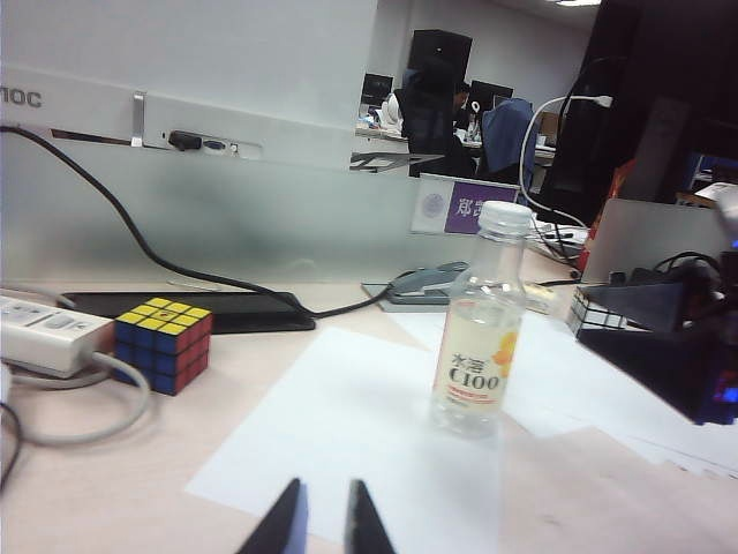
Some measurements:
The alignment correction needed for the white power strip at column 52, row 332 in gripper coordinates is 25.4 cm to the left and 16.3 cm down.
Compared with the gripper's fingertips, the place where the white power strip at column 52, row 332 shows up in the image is higher.
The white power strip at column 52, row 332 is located 41.2 cm from the end effector's fingertips.
